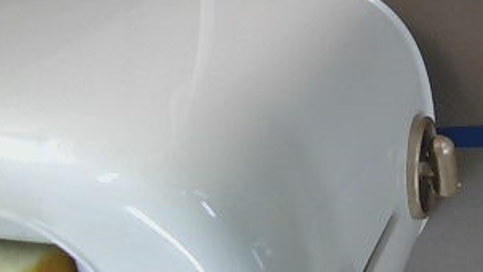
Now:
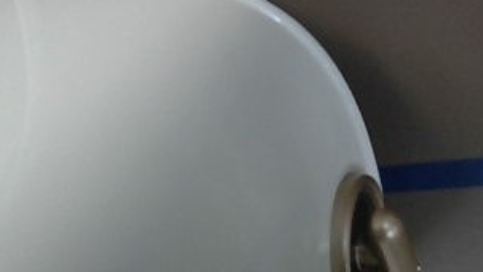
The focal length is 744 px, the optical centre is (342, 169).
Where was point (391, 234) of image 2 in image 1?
[445, 151]
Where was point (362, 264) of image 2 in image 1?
[423, 176]
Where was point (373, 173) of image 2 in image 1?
[432, 118]
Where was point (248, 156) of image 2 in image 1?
[373, 79]
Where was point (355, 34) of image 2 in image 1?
[428, 30]
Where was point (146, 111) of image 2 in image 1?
[319, 42]
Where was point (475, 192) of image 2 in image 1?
out of view
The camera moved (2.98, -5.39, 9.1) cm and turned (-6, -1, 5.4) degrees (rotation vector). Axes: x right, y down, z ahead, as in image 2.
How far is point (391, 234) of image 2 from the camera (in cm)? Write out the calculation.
Match in image 1: (445, 151)
Lens distortion: small
With the camera's turn undone = (445, 151) rotated by (6, 1, -5.4) degrees = (453, 62)
Disparity in y = 62 - 234 = -172 px
Pixels from centre = 62 - 169 = -107 px
Depth = (focal length * move down - pixels from centre * move ahead) / disparity = (744 * (-5.39) - (-107) * 9.1) / (-172) = (-4010.16 - (-973.7)) / (-172) = -3036.46 / (-172) = 17.7 cm
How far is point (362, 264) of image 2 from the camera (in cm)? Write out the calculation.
Match in image 1: (423, 176)
Lens distortion: small
With the camera's turn undone = (423, 176) rotated by (6, 1, -5.4) degrees = (433, 90)
Disparity in y = 90 - 264 = -174 px
Pixels from centre = 90 - 169 = -79 px
Depth = (focal length * move down - pixels from centre * move ahead) / disparity = (744 * (-5.39) - (-79) * 9.1) / (-174) = (-4010.16 - (-718.9)) / (-174) = -3291.26 / (-174) = 18.9 cm
